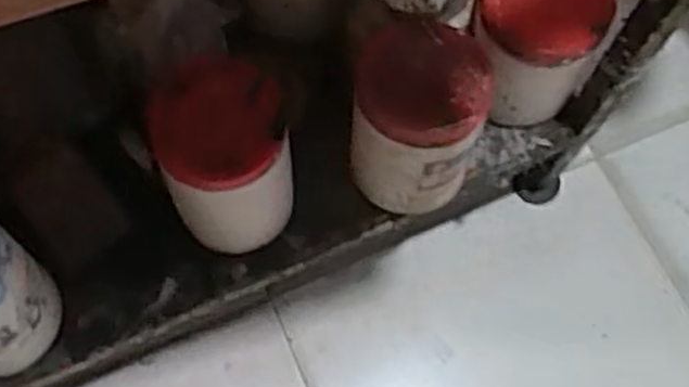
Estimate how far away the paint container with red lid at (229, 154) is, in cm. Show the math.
Edges: (221, 54), (221, 253)
Physical size: about 15.7 cm
Size in the image = 253 - 54 = 199 px
Focal length: about 840 px
Depth = focal length * physical size / size in the image = 840 * 15.7 / 199 = 66.3 cm
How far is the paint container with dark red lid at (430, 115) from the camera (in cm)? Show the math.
Edges: (416, 18), (416, 215)
Physical size: about 15.8 cm
Size in the image = 215 - 18 = 197 px
Depth = focal length * physical size / size in the image = 840 * 15.8 / 197 = 67.4 cm
